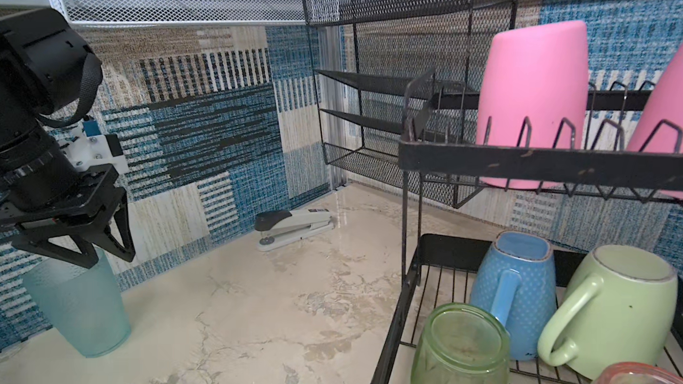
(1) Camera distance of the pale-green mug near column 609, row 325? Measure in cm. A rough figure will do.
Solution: 29 centimetres.
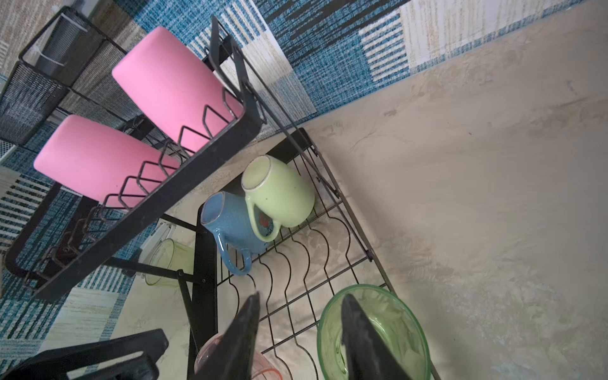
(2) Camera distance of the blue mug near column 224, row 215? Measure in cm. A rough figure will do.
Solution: 32 centimetres.
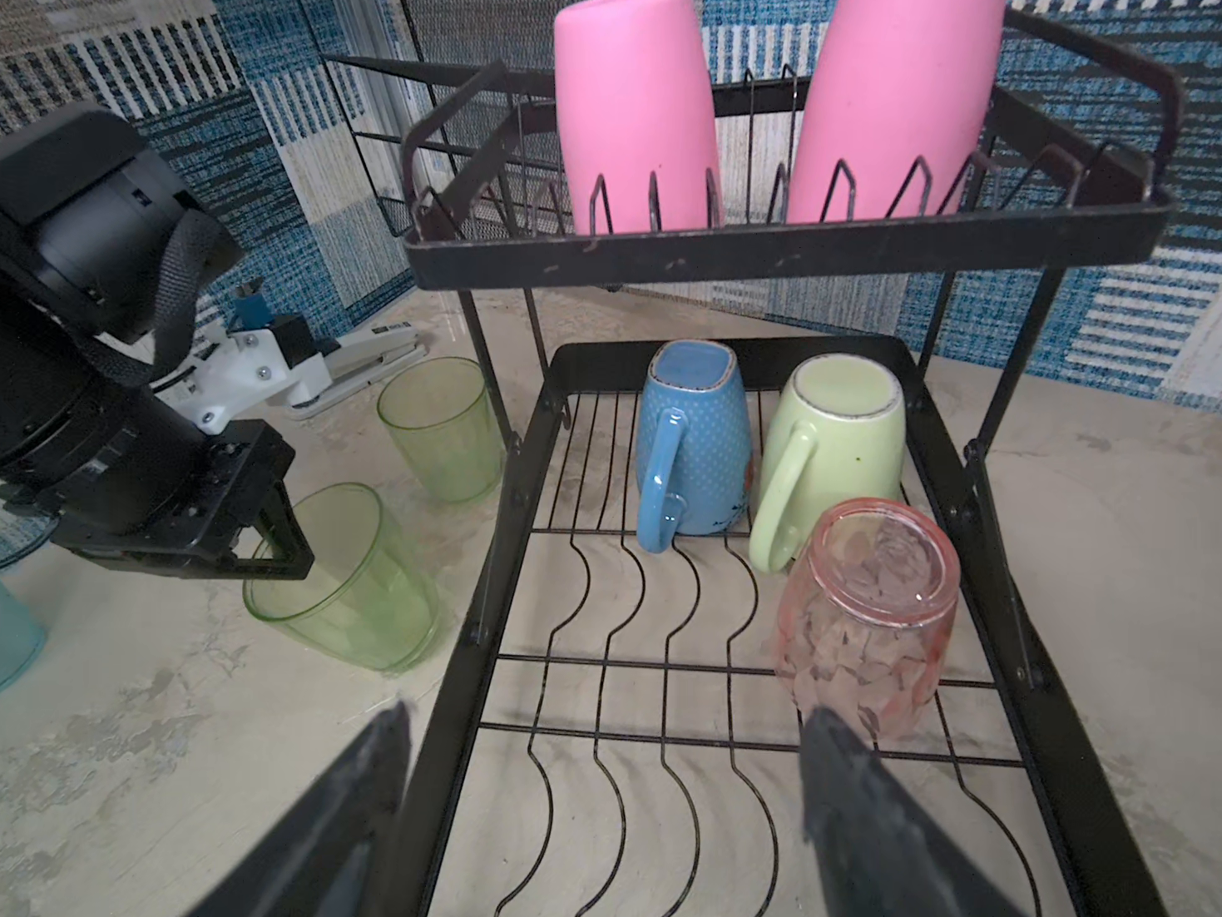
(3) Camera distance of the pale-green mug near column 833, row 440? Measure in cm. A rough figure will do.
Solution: 31 centimetres.
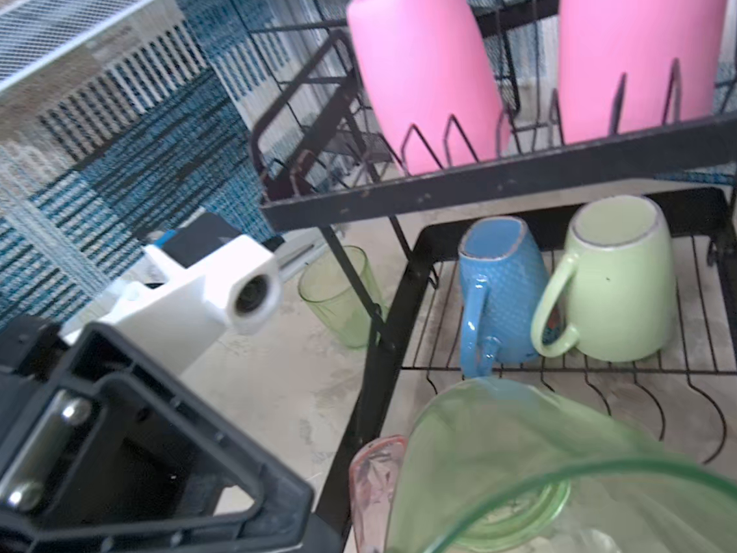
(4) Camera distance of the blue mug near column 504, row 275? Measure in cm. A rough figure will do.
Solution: 34 centimetres.
